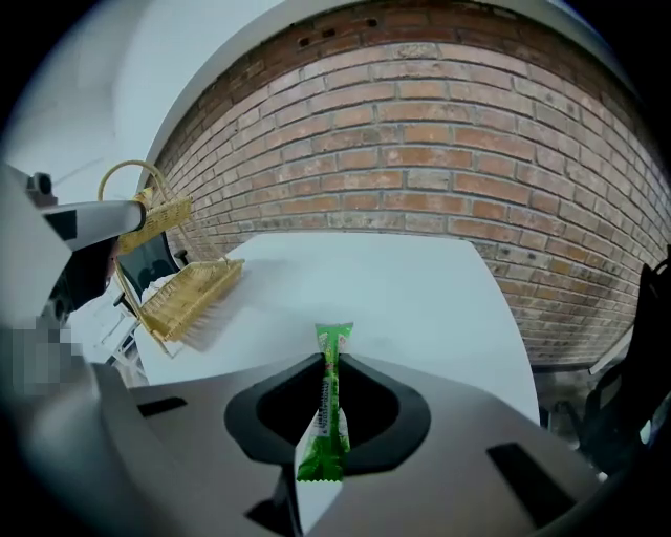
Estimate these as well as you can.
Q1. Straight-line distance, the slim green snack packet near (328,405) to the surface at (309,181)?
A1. 54.8 centimetres

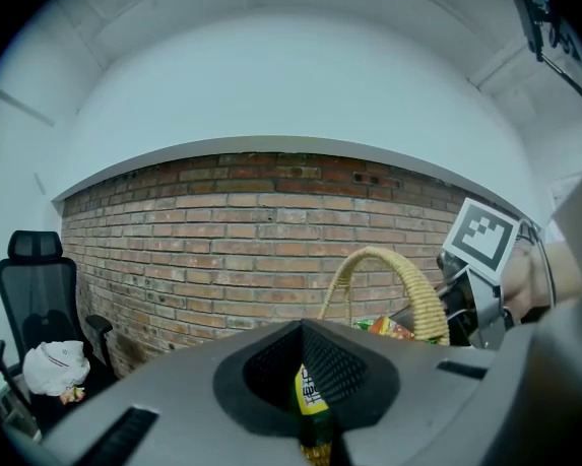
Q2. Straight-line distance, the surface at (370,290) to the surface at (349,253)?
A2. 17.8 centimetres

